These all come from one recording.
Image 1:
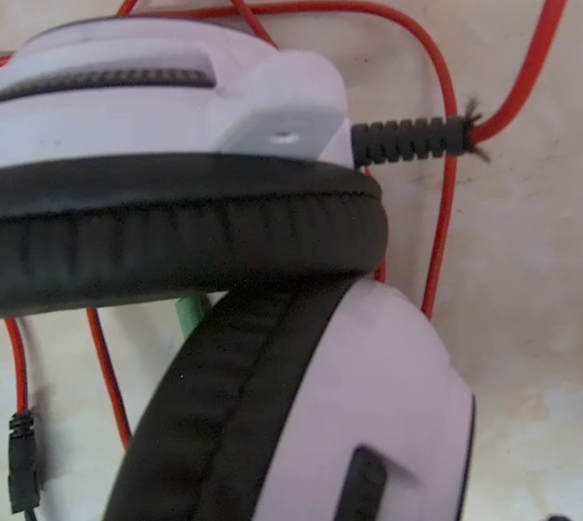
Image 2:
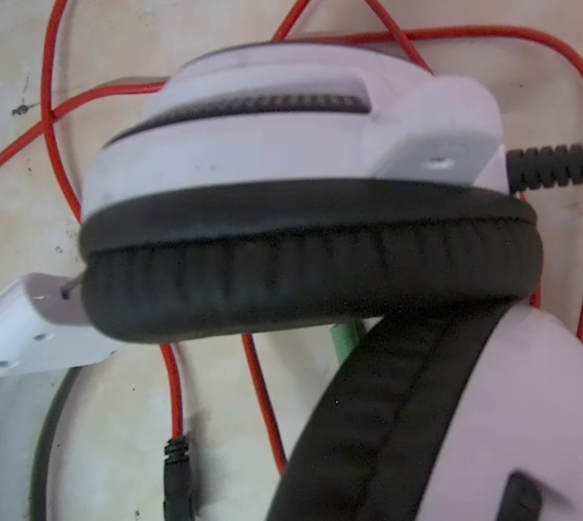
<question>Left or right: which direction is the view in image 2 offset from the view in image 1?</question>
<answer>Left.</answer>
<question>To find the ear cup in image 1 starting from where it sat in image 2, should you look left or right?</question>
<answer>Left.</answer>
